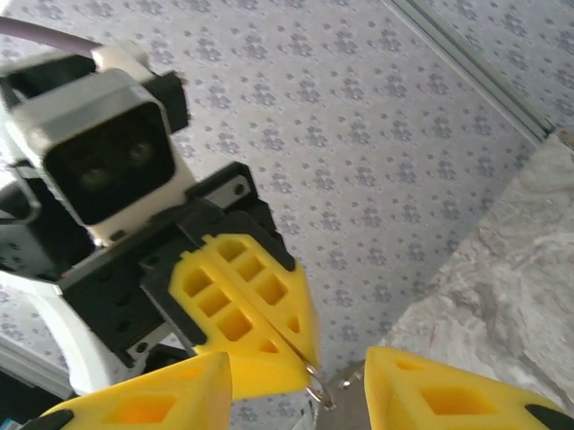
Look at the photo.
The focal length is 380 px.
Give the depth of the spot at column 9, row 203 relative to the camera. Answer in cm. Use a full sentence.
The camera sees the spot at column 9, row 203 at a depth of 24.8cm.
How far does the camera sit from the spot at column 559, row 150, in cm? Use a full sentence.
From the viewpoint of this photo, the spot at column 559, row 150 is 67.7cm away.
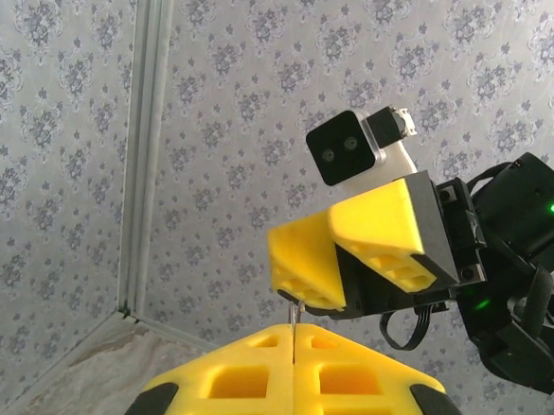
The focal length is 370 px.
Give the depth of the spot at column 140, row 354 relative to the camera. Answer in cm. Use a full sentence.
The camera sees the spot at column 140, row 354 at a depth of 71.9cm.
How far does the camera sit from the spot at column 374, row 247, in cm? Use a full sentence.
From the viewpoint of this photo, the spot at column 374, row 247 is 14.9cm away.
